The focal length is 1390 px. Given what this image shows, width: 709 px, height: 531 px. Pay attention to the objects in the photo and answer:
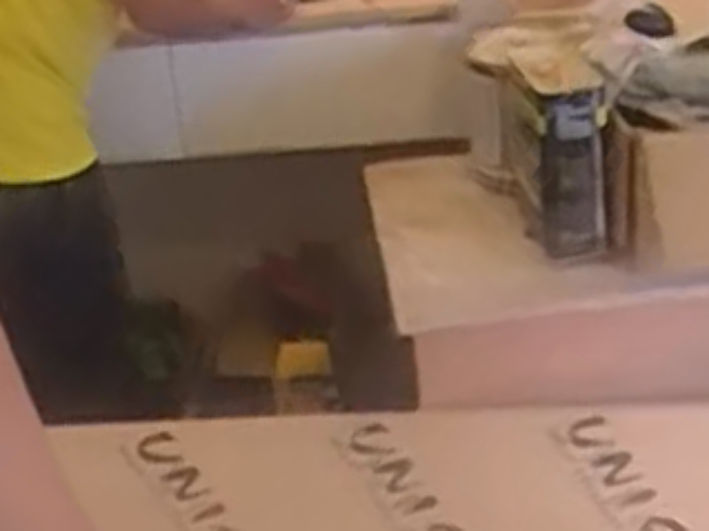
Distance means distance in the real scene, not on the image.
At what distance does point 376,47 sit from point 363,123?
0.432 ft

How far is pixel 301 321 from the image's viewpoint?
2.794 metres

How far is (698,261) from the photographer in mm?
1716

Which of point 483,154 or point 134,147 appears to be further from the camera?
point 134,147

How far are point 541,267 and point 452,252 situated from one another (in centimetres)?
14.2

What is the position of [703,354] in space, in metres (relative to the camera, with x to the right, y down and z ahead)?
(0.482, 0.123, 1.930)

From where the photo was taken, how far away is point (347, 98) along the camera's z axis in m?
2.331

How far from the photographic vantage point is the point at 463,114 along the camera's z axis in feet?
7.244

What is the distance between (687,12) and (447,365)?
634 millimetres

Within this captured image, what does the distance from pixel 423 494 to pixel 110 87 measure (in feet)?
3.183

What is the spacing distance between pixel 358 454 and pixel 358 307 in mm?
770

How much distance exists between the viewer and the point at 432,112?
2244 mm

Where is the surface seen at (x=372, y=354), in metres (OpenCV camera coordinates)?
(0.035, 0.173, 2.710)

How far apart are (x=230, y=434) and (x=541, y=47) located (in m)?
0.718

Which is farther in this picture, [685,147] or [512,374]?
[512,374]

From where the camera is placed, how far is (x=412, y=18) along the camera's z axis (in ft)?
7.551

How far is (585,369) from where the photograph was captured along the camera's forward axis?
6.418 feet

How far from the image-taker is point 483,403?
1975 millimetres

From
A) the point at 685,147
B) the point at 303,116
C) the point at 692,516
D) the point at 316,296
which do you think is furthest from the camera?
the point at 316,296

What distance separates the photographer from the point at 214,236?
286.7cm

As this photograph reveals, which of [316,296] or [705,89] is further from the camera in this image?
[316,296]

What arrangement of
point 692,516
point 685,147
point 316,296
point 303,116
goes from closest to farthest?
point 685,147, point 692,516, point 303,116, point 316,296

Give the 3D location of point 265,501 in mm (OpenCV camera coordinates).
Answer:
(-131, 347, 2057)
